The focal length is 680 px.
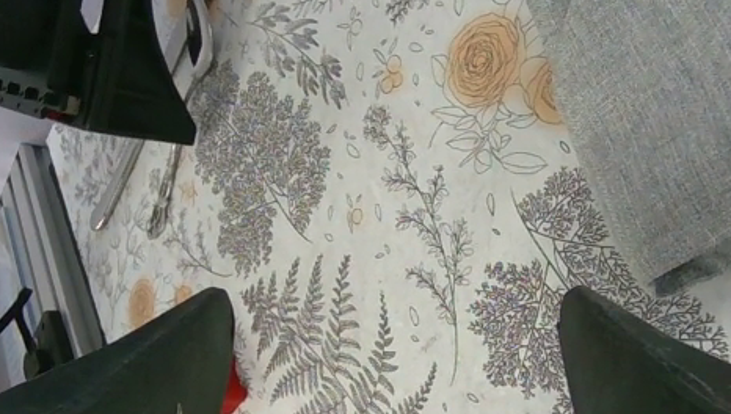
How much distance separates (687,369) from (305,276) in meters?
0.26

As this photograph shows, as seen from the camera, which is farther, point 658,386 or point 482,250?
point 482,250

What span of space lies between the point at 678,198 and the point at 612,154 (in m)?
0.03

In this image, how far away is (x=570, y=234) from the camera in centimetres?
23.8

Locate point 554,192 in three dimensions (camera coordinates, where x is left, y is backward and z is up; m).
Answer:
(-0.069, -0.244, 0.005)

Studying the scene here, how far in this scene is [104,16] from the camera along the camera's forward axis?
1.163 ft

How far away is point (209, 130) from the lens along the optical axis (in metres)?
0.43

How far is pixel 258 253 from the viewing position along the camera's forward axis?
375 millimetres

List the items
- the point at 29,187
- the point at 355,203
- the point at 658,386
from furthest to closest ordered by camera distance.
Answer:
the point at 29,187 → the point at 355,203 → the point at 658,386

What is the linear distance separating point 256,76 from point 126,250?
0.18 m

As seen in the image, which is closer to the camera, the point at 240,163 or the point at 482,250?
the point at 482,250

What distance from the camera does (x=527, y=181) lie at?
25.3 centimetres

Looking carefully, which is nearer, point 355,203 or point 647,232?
point 647,232

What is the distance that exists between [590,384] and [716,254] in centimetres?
10.2

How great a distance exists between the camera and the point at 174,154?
456 mm

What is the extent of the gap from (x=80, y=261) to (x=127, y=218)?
0.09 m

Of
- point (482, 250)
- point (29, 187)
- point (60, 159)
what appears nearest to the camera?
point (482, 250)

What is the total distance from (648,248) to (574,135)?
0.05 meters

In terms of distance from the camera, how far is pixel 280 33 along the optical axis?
0.39 metres

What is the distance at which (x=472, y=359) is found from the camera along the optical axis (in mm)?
262

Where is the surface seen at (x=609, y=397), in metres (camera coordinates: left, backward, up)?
(-0.041, -0.112, -0.032)

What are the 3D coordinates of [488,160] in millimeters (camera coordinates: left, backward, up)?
(-49, -267, 18)

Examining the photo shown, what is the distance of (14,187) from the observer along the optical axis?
68.8 centimetres
